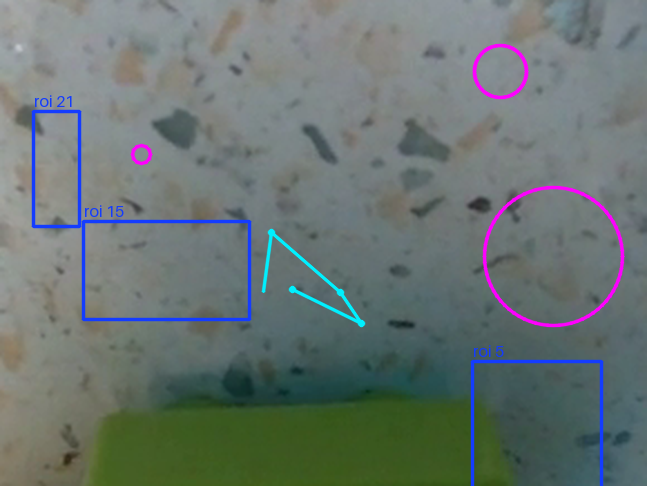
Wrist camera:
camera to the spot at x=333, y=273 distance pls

7.0 centimetres

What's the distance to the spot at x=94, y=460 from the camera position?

6.5 centimetres

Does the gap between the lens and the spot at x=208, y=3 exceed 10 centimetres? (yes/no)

no

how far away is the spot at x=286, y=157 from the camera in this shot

6.5 centimetres

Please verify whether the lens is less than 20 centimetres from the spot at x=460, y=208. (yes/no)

yes

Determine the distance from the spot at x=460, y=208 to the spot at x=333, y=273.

1.1 centimetres

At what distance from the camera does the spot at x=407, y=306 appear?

7.2 centimetres

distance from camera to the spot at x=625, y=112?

6.5 centimetres

